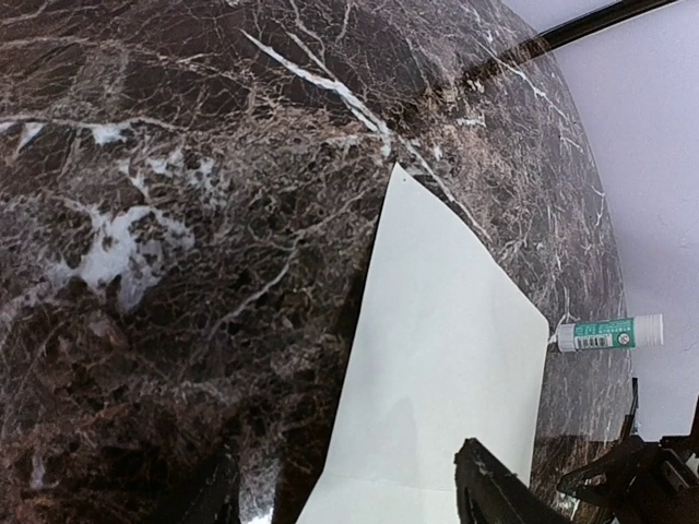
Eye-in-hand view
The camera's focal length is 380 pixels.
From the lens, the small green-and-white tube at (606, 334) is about 23.2cm away.
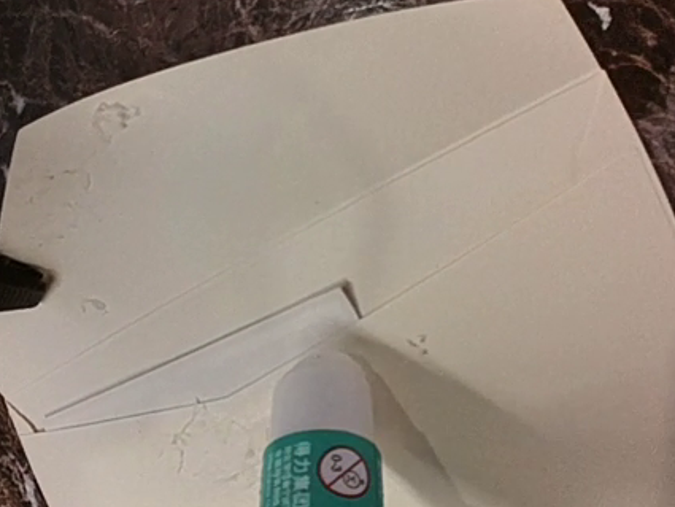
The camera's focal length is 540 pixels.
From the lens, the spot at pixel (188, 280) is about 13.3cm away.
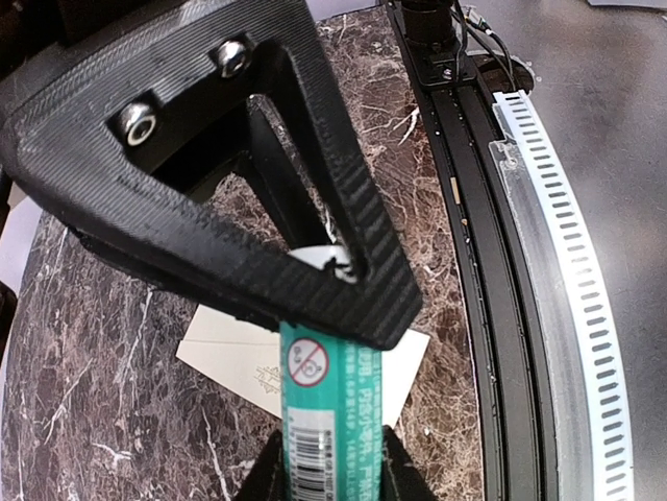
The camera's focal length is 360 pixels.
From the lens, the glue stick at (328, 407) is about 6.6cm away.
